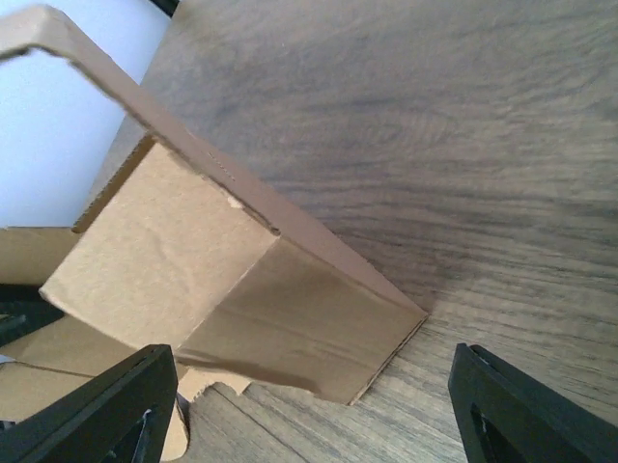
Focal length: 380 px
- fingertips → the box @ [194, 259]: 4.4 centimeters
